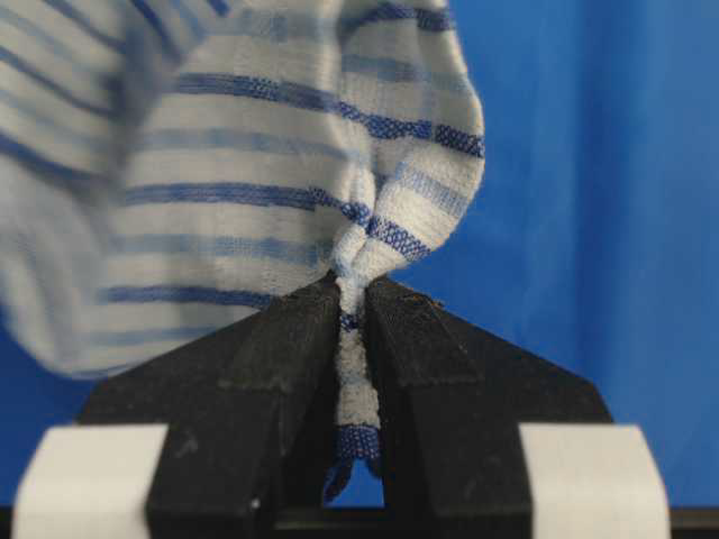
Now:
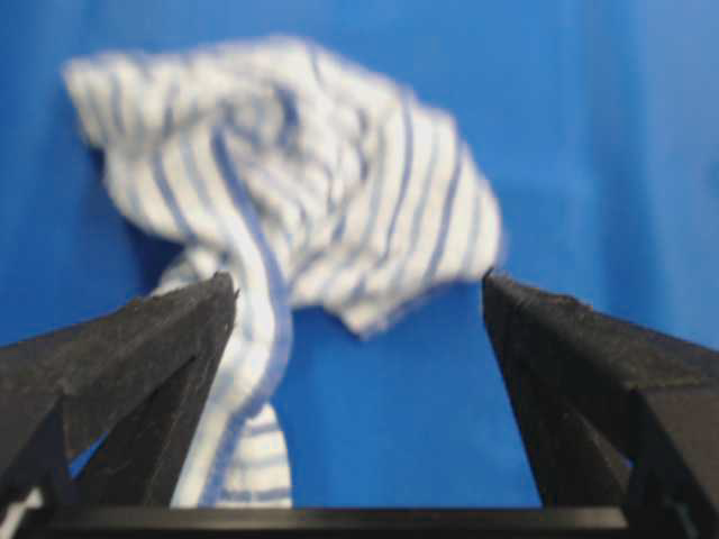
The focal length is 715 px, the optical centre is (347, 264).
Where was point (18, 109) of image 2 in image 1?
out of view
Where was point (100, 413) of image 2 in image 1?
on the gripper
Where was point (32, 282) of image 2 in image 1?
out of view
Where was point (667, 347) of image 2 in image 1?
on the gripper
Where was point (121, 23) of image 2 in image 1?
out of view
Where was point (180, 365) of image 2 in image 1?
on the gripper
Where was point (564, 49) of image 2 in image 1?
out of view
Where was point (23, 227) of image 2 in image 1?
out of view
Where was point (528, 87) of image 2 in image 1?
out of view
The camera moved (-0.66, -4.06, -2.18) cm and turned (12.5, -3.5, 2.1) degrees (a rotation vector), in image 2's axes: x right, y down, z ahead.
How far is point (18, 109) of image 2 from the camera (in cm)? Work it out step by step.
Same point in image 1: out of view, so can't triangulate
Depth by eye ≈ 38.8 cm
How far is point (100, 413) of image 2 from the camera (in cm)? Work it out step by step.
Same point in image 1: it moves with the camera, so can't triangulate
Depth by eye ≈ 10.0 cm
